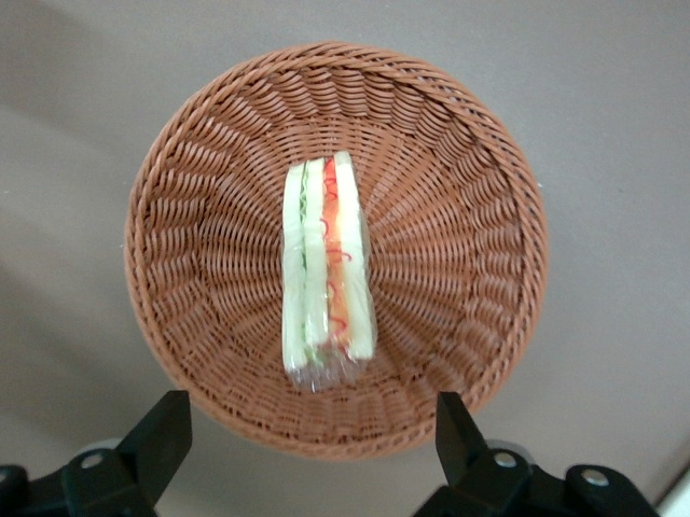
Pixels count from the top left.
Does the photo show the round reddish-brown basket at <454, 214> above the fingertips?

Yes.

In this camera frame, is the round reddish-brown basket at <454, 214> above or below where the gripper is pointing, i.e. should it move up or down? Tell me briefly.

Camera frame says up.

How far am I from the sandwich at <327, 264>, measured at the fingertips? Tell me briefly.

About 9.9 cm straight-line.

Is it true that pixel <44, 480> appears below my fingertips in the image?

Yes.

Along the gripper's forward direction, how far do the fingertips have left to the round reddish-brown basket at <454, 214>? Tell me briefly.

16.5 cm along the approach axis.

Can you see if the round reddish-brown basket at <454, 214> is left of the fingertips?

No.

